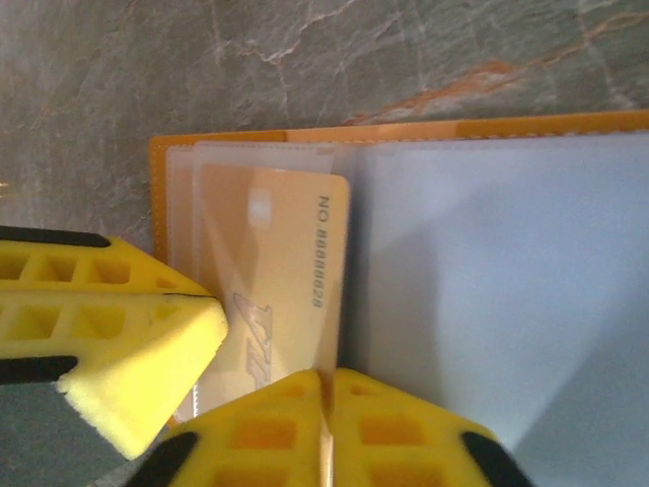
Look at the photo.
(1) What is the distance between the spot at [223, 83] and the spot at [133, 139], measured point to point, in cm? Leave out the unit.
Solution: 5.8
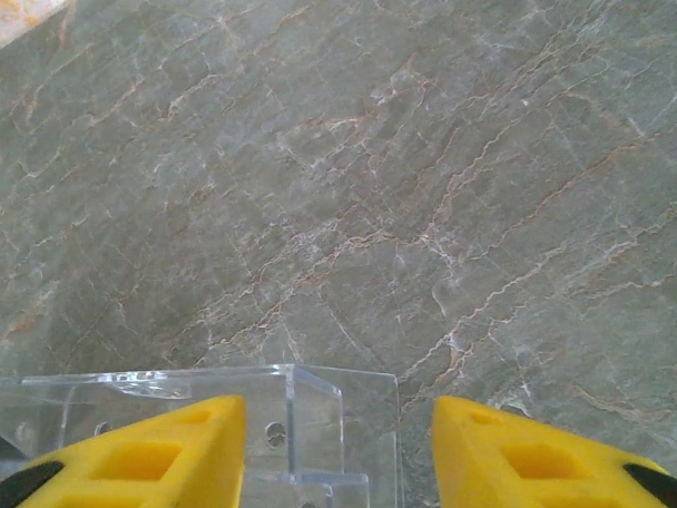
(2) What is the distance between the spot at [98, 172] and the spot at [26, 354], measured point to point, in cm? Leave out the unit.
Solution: 11.8
